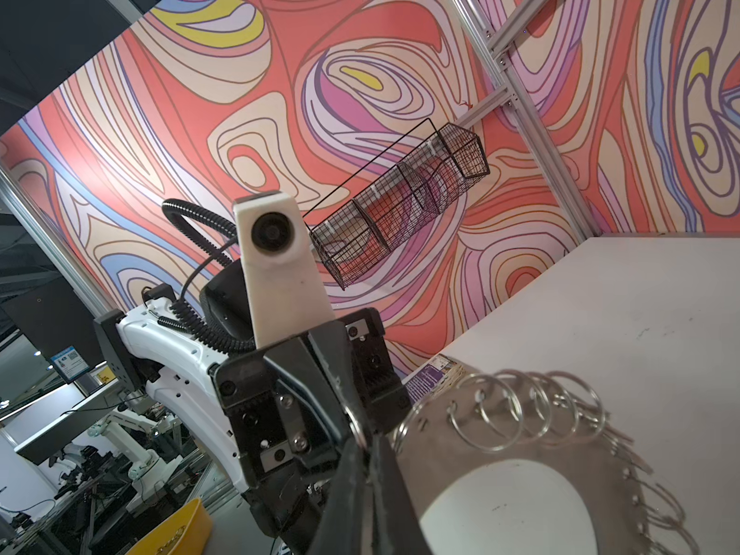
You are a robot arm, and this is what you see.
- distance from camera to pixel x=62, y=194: 65 centimetres
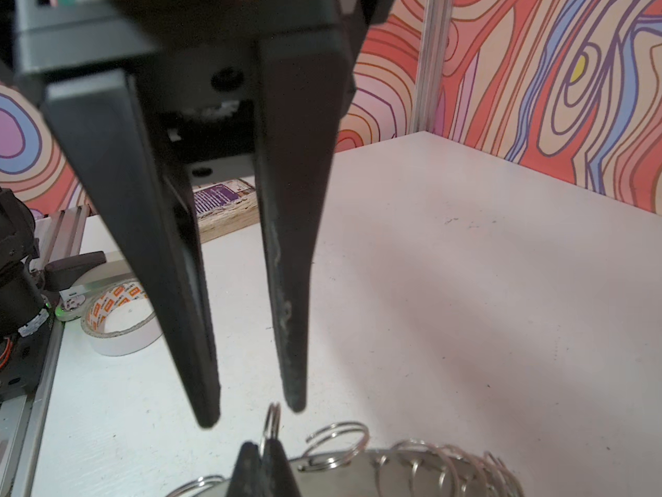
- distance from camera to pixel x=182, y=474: 23 centimetres
